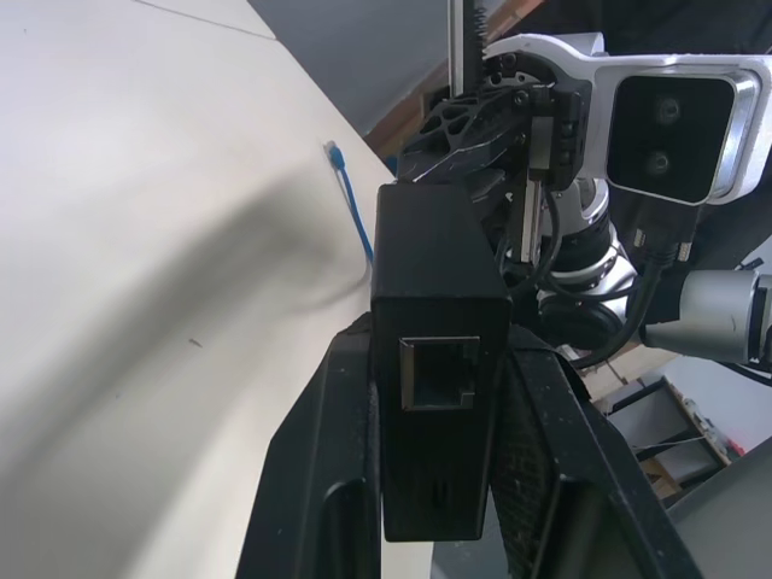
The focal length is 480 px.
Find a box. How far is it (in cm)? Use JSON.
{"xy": [437, 363], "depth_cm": 7.1}
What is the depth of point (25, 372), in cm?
15.3
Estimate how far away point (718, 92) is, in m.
0.137
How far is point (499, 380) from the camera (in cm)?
7.3
